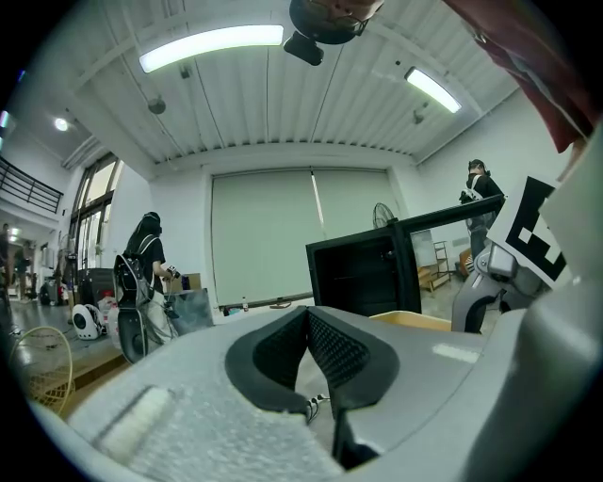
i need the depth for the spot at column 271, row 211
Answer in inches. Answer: about 85.9 inches
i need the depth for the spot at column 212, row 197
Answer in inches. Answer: about 80.0 inches
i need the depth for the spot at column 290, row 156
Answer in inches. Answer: about 85.0 inches
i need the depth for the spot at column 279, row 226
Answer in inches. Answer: about 85.1 inches
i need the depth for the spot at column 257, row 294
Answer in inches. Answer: about 75.6 inches
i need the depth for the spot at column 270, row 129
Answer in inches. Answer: about 71.9 inches
